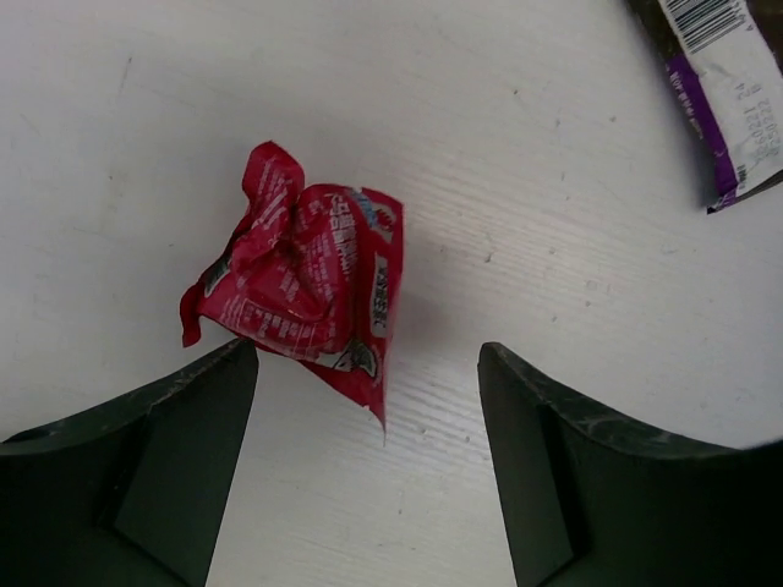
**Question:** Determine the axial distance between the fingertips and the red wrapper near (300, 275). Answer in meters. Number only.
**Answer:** 0.017

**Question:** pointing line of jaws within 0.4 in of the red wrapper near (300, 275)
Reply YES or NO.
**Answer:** NO

